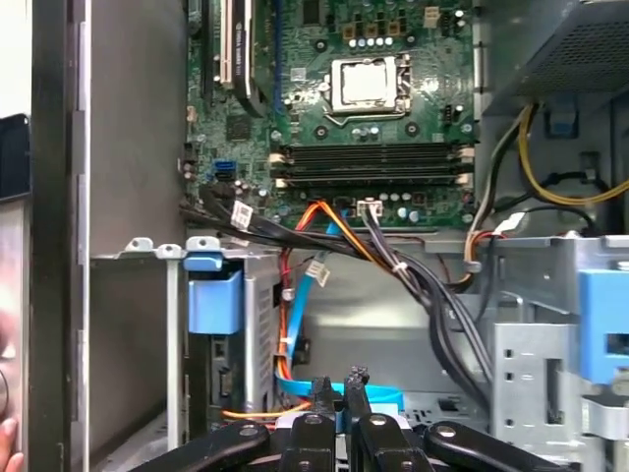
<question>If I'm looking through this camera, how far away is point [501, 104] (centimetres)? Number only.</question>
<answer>29.9</answer>
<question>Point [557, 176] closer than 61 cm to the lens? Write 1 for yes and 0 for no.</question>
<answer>1</answer>
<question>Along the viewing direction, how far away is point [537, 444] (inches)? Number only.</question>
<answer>6.6</answer>
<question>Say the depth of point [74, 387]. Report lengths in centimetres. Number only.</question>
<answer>18.7</answer>
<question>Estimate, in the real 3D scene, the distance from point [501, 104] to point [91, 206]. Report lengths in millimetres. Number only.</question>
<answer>297</answer>
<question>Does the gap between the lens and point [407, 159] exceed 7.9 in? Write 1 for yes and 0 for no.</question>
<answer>1</answer>
